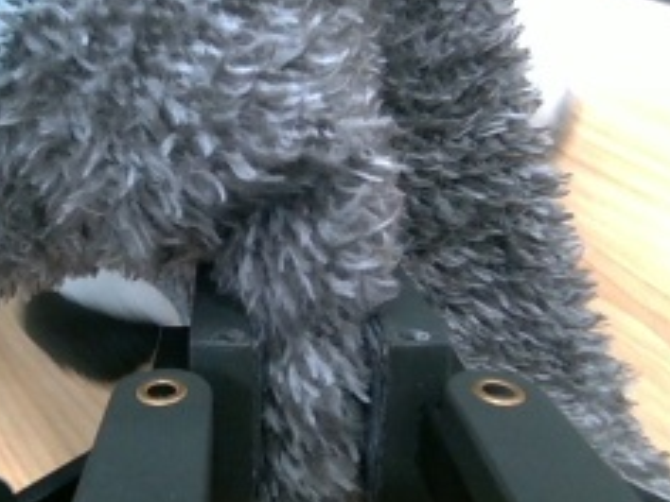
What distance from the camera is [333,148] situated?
0.259ft

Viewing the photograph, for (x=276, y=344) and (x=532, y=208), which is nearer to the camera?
(x=276, y=344)

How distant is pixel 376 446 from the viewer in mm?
82

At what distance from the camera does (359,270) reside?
8.3 cm

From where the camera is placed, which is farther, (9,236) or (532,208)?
(532,208)

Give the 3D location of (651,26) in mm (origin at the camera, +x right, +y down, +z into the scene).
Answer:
(169, -121, 363)

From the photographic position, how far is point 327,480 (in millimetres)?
83

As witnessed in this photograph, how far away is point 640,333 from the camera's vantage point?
0.246 m

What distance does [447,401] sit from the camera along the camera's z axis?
0.245 ft

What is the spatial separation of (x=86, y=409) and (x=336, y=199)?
0.197 m

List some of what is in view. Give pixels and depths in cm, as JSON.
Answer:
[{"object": "cloth", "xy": [268, 174], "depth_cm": 7.9}]

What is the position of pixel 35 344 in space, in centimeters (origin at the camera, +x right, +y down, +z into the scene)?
(-13.2, 4.2, 25.6)

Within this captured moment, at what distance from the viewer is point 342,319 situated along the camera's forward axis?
0.272 feet

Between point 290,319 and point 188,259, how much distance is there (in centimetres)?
1.7

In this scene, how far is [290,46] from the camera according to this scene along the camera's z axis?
0.077 meters

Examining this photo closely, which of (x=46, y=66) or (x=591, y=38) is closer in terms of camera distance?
(x=46, y=66)

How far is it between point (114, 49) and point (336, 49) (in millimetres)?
28
